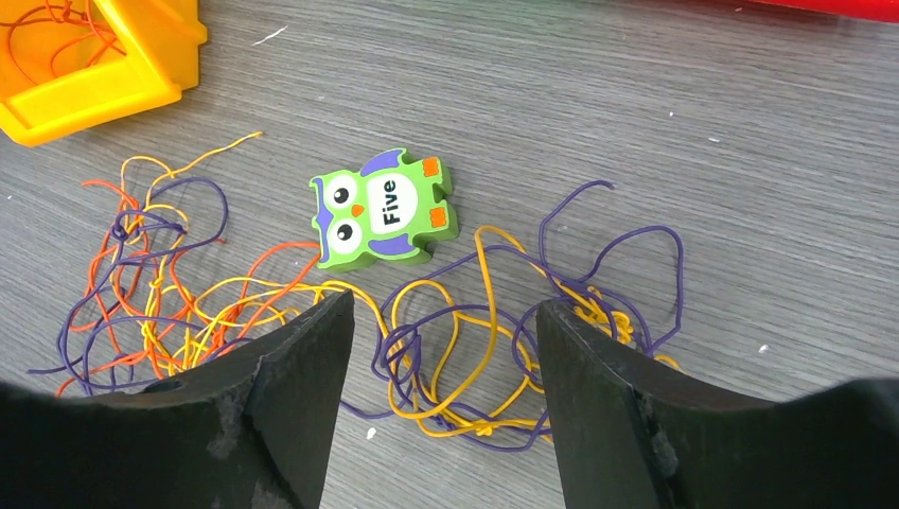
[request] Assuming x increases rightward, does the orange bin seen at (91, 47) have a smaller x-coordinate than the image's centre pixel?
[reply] Yes.
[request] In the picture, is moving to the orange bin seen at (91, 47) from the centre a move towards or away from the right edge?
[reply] Away from.
